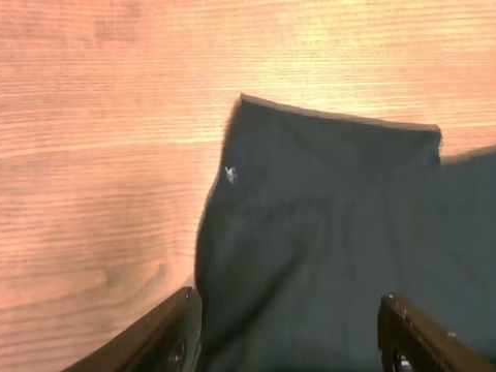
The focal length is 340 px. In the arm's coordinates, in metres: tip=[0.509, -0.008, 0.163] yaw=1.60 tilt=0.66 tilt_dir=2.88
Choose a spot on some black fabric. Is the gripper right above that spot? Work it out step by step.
Black fabric: pixel (345, 221)
Where the gripper would land: (242, 266)
Error right in the picture ≈ 0.084 m
Error up in the picture ≈ 0.037 m
Picture right, in the arm's axes = (cos(yaw), sin(yaw)) = (cos(1.60), sin(1.60)) = (-0.029, 1.000)
Picture up, in the arm's axes = (-sin(yaw), cos(yaw)) = (-1.000, -0.029)
Move = error right * picture right + error up * picture up = 0.084 * (-0.029, 1.000) + 0.037 * (-1.000, -0.029) = (-0.039, 0.083) m
Goal = tip + move = (0.509, -0.008) + (-0.039, 0.083) = (0.470, 0.075) m
Length of the move = sqrt((-0.039)^2 + 0.083^2) = 0.092 m
Lined up (within 0.02 m)? 0.092 >= 0.02, so no
